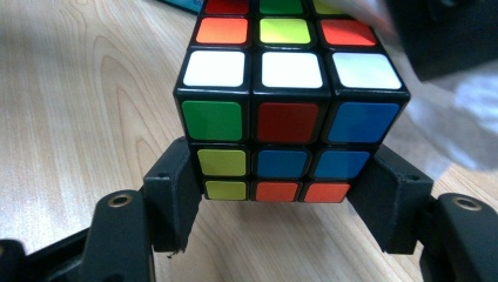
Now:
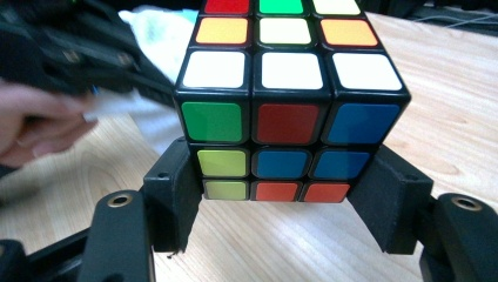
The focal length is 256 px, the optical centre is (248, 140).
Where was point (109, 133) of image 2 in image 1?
[135, 27]
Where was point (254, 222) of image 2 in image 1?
hidden
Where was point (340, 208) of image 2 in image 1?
hidden
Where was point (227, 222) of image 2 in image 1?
hidden
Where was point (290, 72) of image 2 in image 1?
moved
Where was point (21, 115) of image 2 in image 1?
out of view
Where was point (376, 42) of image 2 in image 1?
on the gripper
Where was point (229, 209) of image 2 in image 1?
hidden
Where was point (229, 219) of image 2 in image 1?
hidden
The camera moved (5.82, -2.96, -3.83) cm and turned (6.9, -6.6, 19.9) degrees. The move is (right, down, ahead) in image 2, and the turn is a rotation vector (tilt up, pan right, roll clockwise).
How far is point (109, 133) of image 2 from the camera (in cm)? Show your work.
Match in image 1: (135, 27)
Lens distortion: small
Without the rotation = (135, 27) rotated by (-6.9, 6.6, -19.9) degrees = (148, 102)
Parallax in x = 148 - 109 = 39 px
Pixels from centre = 148 - 248 = -100 px
Depth = (focal length * move right - pixels from centre * move ahead) / parallax = (256 * 5.82 - (-100) * (-3.83)) / 39 = (1489.92 - 383) / 39 = 1106.92 / 39 = 28.4 cm
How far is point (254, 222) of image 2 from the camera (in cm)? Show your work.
Match in image 1: hidden, so can't triangulate
Depth by eye: about 19.2 cm
